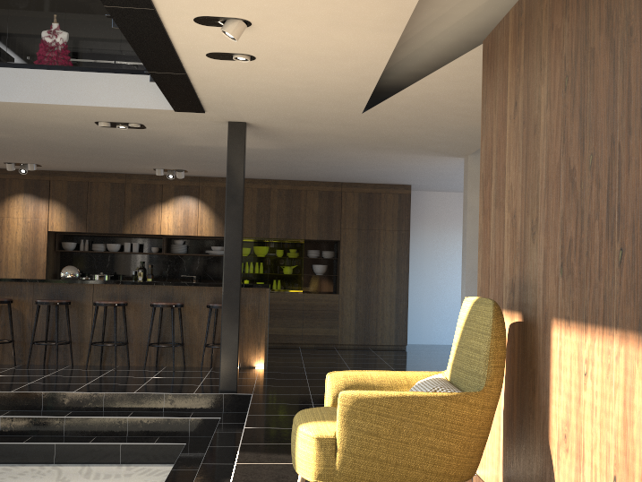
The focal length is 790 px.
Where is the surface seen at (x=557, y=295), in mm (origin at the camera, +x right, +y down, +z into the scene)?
(1047, 240, 3458)

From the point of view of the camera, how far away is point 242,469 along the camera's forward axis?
15.9ft

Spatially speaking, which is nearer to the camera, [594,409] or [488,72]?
[594,409]

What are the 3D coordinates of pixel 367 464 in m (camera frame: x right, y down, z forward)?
(0.21, 0.99, 3.52)

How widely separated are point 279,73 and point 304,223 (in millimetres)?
6981

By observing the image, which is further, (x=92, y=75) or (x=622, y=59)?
(x=92, y=75)

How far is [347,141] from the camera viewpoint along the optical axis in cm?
896

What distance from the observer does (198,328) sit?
9922mm

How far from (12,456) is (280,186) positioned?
22.1 feet

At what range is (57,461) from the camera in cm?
714

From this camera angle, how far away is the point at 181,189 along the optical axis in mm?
12853

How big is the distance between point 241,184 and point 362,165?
10.6 ft

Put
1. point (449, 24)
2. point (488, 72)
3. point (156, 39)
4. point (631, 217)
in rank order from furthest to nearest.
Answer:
point (449, 24), point (156, 39), point (488, 72), point (631, 217)

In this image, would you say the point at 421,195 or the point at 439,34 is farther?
the point at 421,195

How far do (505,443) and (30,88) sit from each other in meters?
5.55

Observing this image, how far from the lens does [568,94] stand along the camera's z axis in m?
3.41

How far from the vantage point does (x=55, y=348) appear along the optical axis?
32.3ft

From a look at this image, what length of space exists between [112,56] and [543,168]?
1108 inches

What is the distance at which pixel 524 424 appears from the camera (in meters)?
3.87

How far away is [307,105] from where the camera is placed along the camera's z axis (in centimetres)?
713

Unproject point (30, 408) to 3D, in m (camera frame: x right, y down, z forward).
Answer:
(-2.74, 1.59, 7.69)

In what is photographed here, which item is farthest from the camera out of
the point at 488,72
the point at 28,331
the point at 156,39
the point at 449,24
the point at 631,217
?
the point at 28,331

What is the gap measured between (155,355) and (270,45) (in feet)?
18.4
